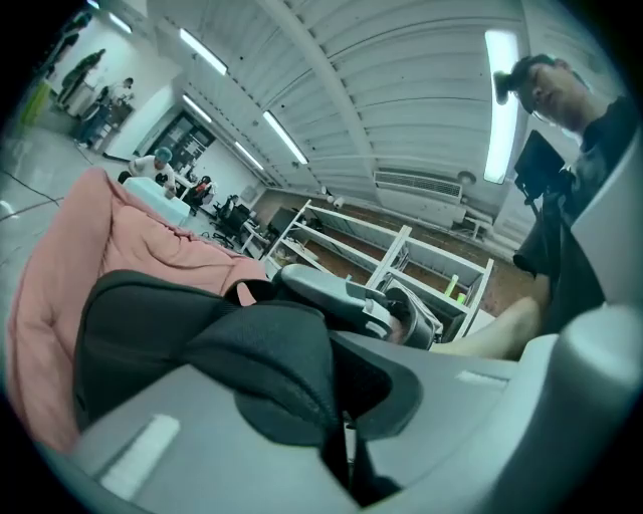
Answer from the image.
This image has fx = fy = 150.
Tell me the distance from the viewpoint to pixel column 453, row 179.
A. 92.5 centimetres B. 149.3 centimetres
B. 149.3 centimetres
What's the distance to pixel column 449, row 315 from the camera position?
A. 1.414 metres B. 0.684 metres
A. 1.414 metres
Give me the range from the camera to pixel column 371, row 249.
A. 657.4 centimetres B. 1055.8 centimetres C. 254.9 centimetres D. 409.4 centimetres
C. 254.9 centimetres
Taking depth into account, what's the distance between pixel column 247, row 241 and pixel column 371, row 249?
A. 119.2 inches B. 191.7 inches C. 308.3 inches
A. 119.2 inches
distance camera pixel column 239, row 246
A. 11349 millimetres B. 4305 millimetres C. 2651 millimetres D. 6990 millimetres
B. 4305 millimetres
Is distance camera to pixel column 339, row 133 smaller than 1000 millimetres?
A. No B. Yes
A. No
